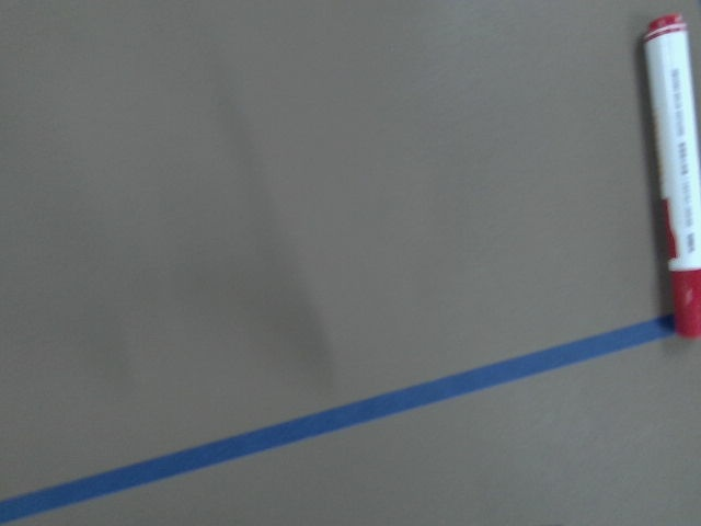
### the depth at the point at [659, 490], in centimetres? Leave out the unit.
23.5

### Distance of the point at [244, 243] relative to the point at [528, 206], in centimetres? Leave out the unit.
12.6

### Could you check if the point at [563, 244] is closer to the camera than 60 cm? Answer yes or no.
Yes

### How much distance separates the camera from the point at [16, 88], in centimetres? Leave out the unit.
21.4

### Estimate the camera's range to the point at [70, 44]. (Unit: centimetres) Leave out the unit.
21.4

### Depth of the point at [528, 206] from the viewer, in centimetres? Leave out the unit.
22.7

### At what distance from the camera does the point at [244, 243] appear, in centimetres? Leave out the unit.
22.1

